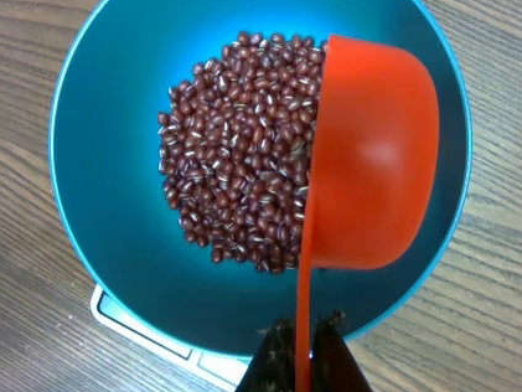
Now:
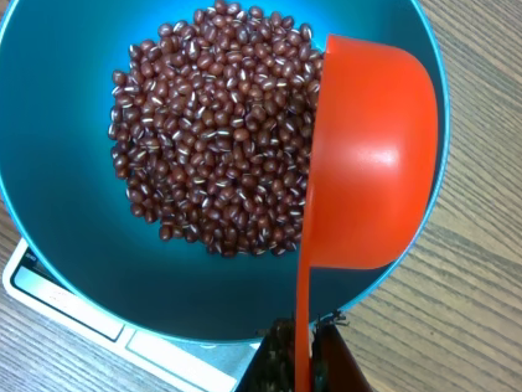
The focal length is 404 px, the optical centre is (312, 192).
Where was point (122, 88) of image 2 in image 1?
[166, 128]
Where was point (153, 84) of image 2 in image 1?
[192, 120]
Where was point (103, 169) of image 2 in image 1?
[157, 202]
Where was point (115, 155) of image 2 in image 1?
[166, 188]
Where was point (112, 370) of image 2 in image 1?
[189, 386]
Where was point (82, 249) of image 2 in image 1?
[140, 276]
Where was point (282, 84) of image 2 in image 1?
[307, 103]
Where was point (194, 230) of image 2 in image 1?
[242, 250]
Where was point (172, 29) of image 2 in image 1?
[204, 67]
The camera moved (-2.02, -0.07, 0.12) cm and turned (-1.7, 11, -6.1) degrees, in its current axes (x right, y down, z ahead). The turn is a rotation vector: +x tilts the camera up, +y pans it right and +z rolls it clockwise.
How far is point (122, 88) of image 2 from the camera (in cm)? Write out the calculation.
In image 1: (166, 128)
Lens distortion: small
Without the rotation = (166, 128) rotated by (1.7, -11, 6.1) degrees = (79, 88)
Disparity in x = 79 - 122 = -43 px
Pixels from centre = 79 - 312 = -233 px
Depth = (focal length × move right - pixels from centre × move ahead) / disparity = (404 × (-2.02) - (-233) × 0.12) / (-43) = (-816.08 - (-27.96)) / (-43) = -788.12 / (-43) = 18.3 cm
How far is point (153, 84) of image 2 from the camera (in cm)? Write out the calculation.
In image 1: (192, 120)
Lens distortion: small
Without the rotation = (192, 120) rotated by (1.7, -11, 6.1) degrees = (110, 84)
Disparity in x = 110 - 153 = -43 px
Pixels from centre = 110 - 312 = -202 px
Depth = (focal length × move right - pixels from centre × move ahead) / disparity = (404 × (-2.02) - (-202) × 0.12) / (-43) = (-816.08 - (-24.24)) / (-43) = -791.84 / (-43) = 18.4 cm
